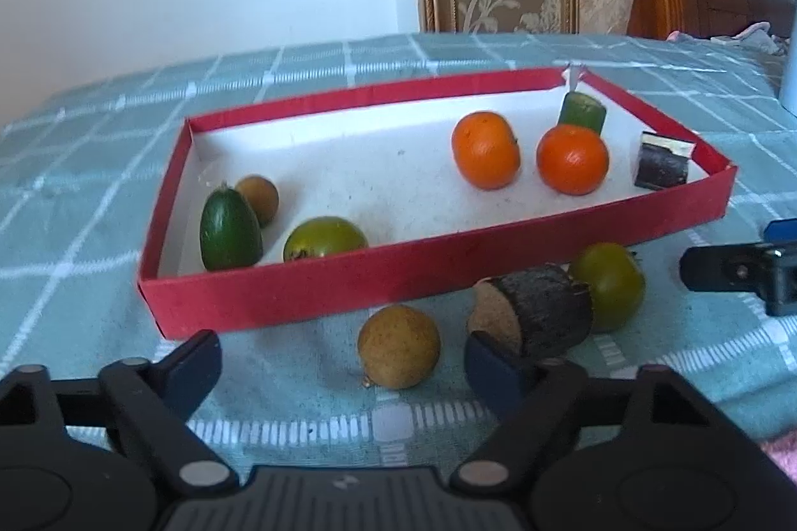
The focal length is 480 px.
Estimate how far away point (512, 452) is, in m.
0.07
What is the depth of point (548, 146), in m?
0.25
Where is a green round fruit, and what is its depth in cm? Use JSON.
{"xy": [614, 280], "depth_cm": 15.7}
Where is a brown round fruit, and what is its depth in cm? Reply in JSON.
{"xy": [260, 190], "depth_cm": 24.6}
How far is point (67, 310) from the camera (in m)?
0.21
